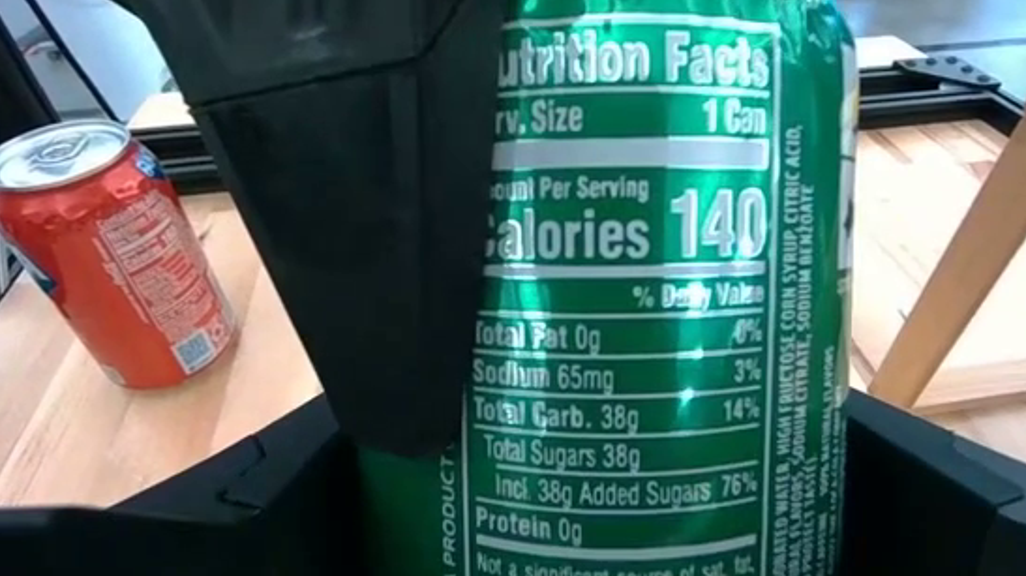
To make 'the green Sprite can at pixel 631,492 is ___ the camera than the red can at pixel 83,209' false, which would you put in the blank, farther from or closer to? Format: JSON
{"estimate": "farther from"}
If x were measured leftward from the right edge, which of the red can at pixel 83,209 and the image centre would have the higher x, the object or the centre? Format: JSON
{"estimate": "the object"}
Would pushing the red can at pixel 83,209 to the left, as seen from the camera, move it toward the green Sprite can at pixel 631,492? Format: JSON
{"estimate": "no"}
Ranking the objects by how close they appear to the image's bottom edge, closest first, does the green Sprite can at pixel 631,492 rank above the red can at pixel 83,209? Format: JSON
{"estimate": "yes"}
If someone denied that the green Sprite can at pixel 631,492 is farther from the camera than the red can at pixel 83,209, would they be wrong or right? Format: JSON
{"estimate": "right"}
